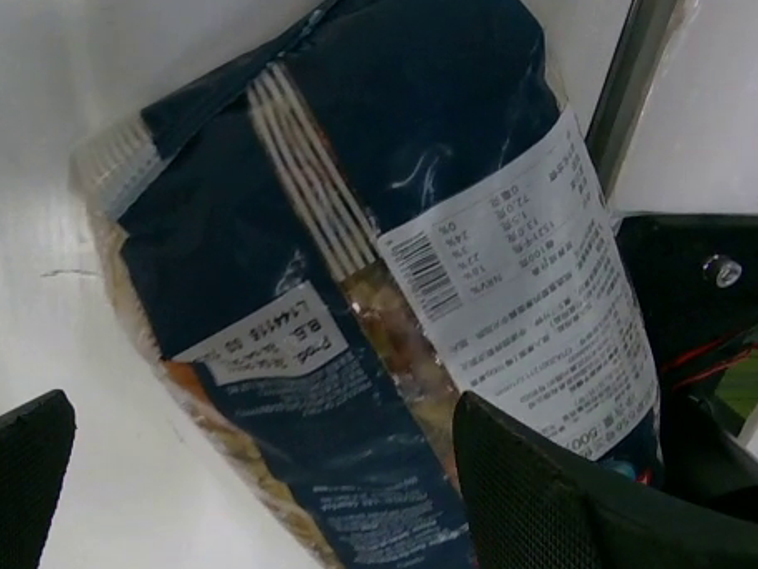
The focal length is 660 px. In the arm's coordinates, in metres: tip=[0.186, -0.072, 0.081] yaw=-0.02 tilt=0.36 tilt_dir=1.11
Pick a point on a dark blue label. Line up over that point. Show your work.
Dark blue label: at (328, 336)
Going straight down, the gripper lands at: (252, 367)
Error right in the image: about 0.018 m
Error up in the image: about 0.008 m
Image right, in the arm's axes = (cos(yaw), sin(yaw)) = (cos(-0.02), sin(-0.02)) = (1.000, -0.020)
Image up, in the arm's axes = (-sin(yaw), cos(yaw)) = (0.020, 1.000)
Move = error right * image right + error up * image up = 0.018 * (1.000, -0.020) + 0.008 * (0.020, 1.000) = (0.018, 0.008) m
New position = tip + move = (0.186, -0.072) + (0.018, 0.008) = (0.204, -0.064) m
Length of the move = sqrt(0.018^2 + 0.008^2) = 0.01970 m
Lined up to begin with (within 0.02 m)? 0.01970 < 0.02, so yes
